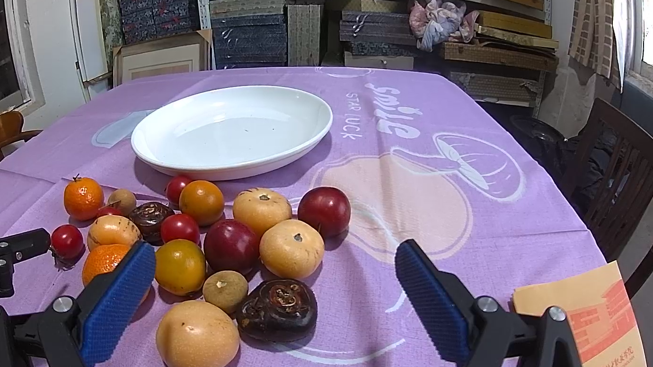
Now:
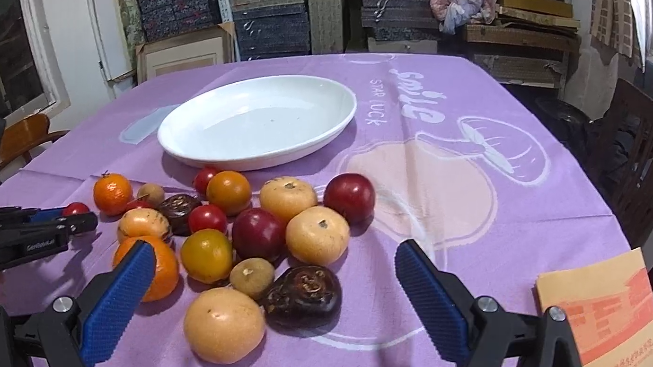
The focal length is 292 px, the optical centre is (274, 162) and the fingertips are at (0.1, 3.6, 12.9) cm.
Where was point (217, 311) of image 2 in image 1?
[191, 324]
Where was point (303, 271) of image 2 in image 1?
[278, 284]
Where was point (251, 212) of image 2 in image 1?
[224, 223]
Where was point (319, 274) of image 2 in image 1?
[293, 288]
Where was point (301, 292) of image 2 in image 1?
[276, 306]
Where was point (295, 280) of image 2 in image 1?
[269, 294]
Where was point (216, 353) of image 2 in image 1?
out of view
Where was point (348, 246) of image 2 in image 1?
[323, 260]
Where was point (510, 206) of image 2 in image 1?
[485, 222]
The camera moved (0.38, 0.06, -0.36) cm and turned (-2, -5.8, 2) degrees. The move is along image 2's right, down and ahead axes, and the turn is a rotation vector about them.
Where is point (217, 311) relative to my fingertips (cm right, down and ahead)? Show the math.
Same point in image 1: (191, 324)
Lens distortion: too large to triangulate
Depth by eye ≈ 13.5 cm
Right of the camera ≈ -2.9 cm
Down from the camera ≈ 7.8 cm
Offset = (right, down, depth) - fingertips = (-2.9, 7.8, 13.5) - (0.1, 3.6, 12.9) = (-3.0, 4.2, 0.6) cm
Is that point where the fingertips would close? no
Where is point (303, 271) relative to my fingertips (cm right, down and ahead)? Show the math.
Same point in image 1: (278, 284)
Lens distortion: small
Without the rotation = (278, 284) rotated by (2, 5.8, -2) degrees = (312, 272)
Parallax in x = 312 - 303 = 9 px, too small to triangulate
Depth by eye ≈ 17.1 cm
Right of the camera ≈ 1.8 cm
Down from the camera ≈ 6.7 cm
Offset = (right, down, depth) - fingertips = (1.8, 6.7, 17.1) - (0.1, 3.6, 12.9) = (1.7, 3.1, 4.2) cm
Is that point where the fingertips would close? no
